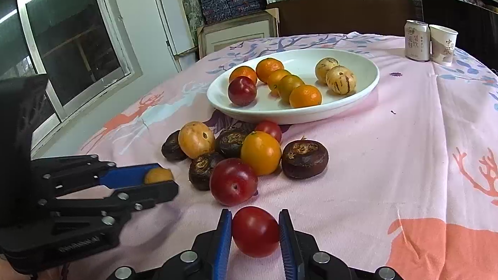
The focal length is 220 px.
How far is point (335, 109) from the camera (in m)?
0.210
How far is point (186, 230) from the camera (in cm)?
16.9
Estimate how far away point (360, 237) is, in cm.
12.9
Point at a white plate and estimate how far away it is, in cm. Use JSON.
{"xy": [301, 62], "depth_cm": 38.1}
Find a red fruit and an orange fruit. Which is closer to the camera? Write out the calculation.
Red fruit: pixel (241, 91), depth ~ 28.1 cm
Orange fruit: pixel (307, 95), depth ~ 22.9 cm
Comparison: 22.9 < 28.1
Closer to the camera: orange fruit
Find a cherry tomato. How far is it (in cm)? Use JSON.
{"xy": [253, 227], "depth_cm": 11.7}
